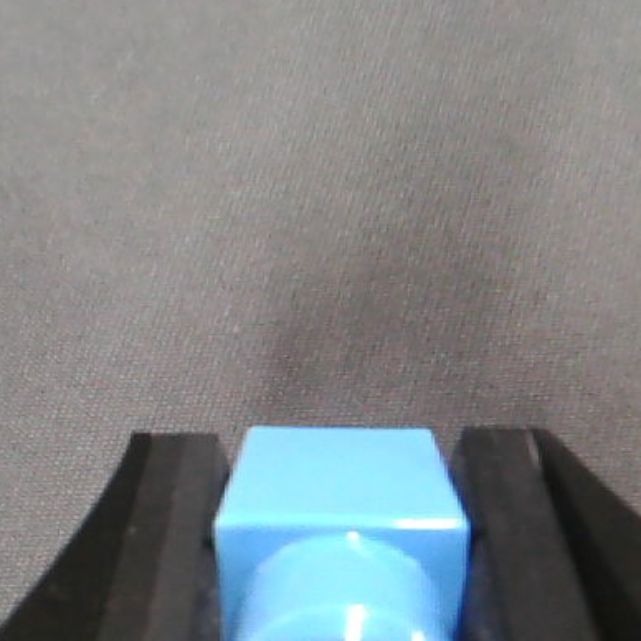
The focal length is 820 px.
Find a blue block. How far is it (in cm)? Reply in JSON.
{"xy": [342, 527], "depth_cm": 9.0}
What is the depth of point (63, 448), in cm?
26.8
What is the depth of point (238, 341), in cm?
27.6
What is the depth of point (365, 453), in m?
0.10
